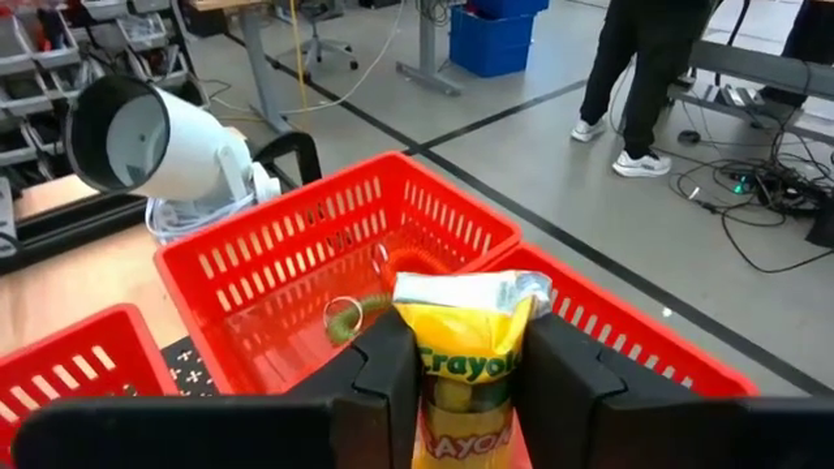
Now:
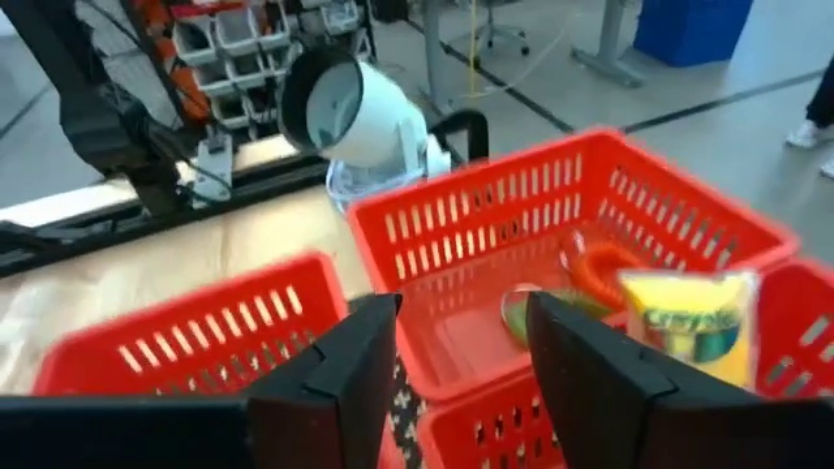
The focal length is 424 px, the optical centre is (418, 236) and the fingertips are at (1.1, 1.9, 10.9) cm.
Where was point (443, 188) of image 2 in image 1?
[253, 220]
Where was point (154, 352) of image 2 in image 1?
out of view
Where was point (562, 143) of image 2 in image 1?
[358, 167]
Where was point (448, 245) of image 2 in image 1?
[270, 271]
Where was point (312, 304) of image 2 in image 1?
[123, 358]
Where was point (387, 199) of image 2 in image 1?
[195, 238]
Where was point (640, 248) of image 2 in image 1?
[436, 247]
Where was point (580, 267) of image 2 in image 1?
[386, 273]
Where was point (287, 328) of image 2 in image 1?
[99, 388]
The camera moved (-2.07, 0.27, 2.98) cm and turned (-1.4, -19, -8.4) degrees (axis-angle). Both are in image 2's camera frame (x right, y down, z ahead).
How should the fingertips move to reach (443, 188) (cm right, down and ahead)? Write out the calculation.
Match in image 1: (253, 220)
Lens distortion: small
With the camera's turn undone = (253, 220) rotated by (1.4, 19, 8.4) degrees = (405, 199)
Shift in x = 405 - 443 = -38 px
Pixels from centre = 405 - 418 = -13 px
Depth = (focal length * move right - pixels from centre * move ahead) / shift = (424 * (-2.07) - (-13) * 2.98) / (-38) = (-877.68 - (-38.74)) / (-38) = -838.94 / (-38) = 22.1 cm
Right of the camera = (x - centre x) * depth / focal length = (443 - 418) * 22.1 / 424 = 1.3 cm
Down from the camera = (y - centre y) * depth / focal length = (188 - 236) * 22.1 / 424 = -2.5 cm
Offset = (right, down, depth) - fingertips = (1.3, -2.5, 22.1) - (1.1, 1.9, 10.9) = (0.2, -4.4, 11.2) cm
Would closing now pinch that exact spot? no
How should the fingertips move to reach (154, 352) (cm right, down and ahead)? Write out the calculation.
Match in image 1: out of view, so can't triangulate
Depth ~ 17.7 cm
Right of the camera = (x - centre x) * depth / focal length = (154 - 418) * 17.7 / 424 = -11.0 cm
Down from the camera = (y - centre y) * depth / focal length = (352 - 236) * 17.7 / 424 = 4.8 cm
Offset = (right, down, depth) - fingertips = (-11.0, 4.8, 17.7) - (1.1, 1.9, 10.9) = (-12.1, 2.9, 6.8) cm
Would closing now pinch that exact spot? no
